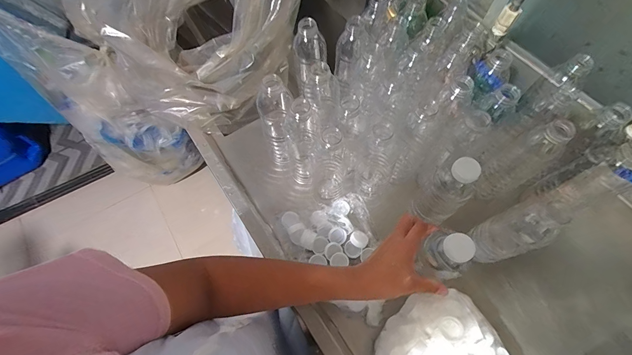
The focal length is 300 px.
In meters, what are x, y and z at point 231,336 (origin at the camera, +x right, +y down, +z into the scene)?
(-0.086, 0.162, 0.302)

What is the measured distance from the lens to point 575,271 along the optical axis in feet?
2.071

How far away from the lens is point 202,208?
1741 millimetres

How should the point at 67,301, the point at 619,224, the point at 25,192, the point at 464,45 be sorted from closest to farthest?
the point at 67,301
the point at 464,45
the point at 619,224
the point at 25,192

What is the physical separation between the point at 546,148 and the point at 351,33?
33.4 cm

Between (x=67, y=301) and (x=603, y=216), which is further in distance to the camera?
(x=603, y=216)

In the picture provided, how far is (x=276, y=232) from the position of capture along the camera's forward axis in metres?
0.536

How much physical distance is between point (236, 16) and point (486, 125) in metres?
0.466

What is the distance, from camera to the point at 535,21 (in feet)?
1.987

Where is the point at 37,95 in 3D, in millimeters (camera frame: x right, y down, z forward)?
(-974, -288, 1038)

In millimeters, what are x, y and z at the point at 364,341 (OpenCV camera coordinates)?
(77, 260, 470)

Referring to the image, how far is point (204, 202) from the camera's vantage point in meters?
1.716

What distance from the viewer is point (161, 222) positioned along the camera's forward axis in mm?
1729

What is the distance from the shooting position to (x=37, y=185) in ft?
5.315

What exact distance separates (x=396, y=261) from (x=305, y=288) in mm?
126

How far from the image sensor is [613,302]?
1.956 feet

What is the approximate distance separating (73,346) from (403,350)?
361 millimetres

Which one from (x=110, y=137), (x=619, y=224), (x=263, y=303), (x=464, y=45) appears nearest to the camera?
(x=263, y=303)

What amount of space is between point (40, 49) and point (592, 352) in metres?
1.493

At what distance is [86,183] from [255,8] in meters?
1.541

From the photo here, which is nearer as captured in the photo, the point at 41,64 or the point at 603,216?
the point at 603,216

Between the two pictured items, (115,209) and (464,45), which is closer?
(464,45)

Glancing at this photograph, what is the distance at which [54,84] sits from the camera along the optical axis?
3.368 feet
